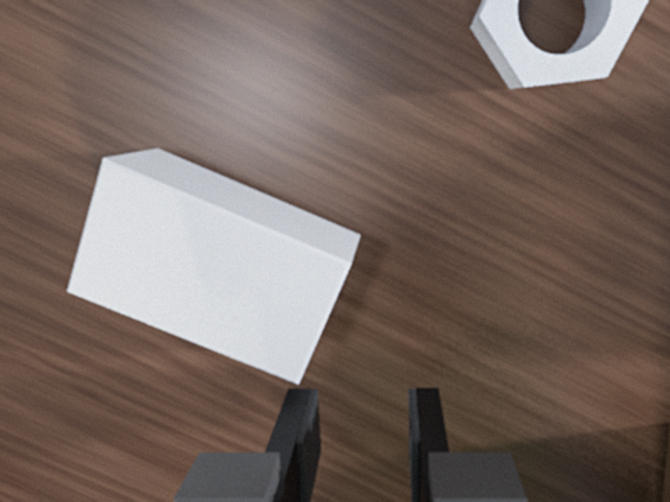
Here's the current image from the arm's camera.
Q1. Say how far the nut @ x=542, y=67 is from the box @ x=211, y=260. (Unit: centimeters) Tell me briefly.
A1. Straight-line distance, the nut @ x=542, y=67 to the box @ x=211, y=260: 8.8 cm.

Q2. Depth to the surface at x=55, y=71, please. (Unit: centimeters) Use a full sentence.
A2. Relative to the camera, the surface at x=55, y=71 sits at a depth of 14.5 cm.

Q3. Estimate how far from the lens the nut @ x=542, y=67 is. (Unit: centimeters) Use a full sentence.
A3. Measured from the camera, the nut @ x=542, y=67 is 11.3 cm away.

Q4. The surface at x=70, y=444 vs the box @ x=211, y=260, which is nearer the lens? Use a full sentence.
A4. Measured from the camera, the closer of the surface at x=70, y=444 and the box @ x=211, y=260 is the box @ x=211, y=260.

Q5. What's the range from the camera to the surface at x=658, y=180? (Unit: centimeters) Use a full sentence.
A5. The surface at x=658, y=180 is at a depth of 13.2 cm.

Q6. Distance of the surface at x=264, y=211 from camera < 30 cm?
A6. Yes.

